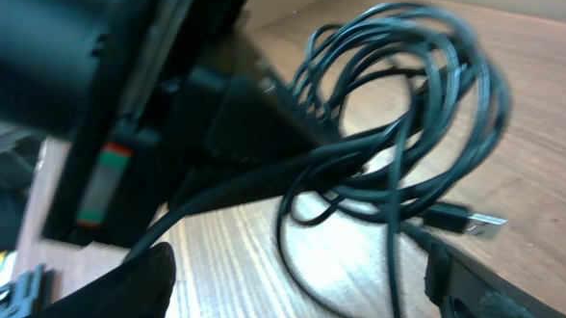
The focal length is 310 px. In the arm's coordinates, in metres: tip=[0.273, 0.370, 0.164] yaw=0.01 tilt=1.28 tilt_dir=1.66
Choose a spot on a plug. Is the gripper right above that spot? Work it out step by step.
Plug: at (450, 217)
Going straight down, the gripper lands: below the picture
Offset right in the picture: about 0.050 m
Offset up in the picture: about 0.020 m
Picture right, in the arm's axes = (cos(yaw), sin(yaw)) = (cos(0.01), sin(0.01)) = (1.000, 0.010)
Picture up, in the arm's axes = (-sin(yaw), cos(yaw)) = (-0.010, 1.000)
Move = offset right * picture right + offset up * picture up = 0.050 * (1.000, 0.010) + 0.020 * (-0.010, 1.000) = (0.050, 0.021) m
Goal = tip + move = (0.273, 0.370) + (0.050, 0.021) = (0.323, 0.391) m
Length of the move = sqrt(0.050^2 + 0.021^2) = 0.054 m
Lined up (within 0.02 m)? 0.054 >= 0.02, so no
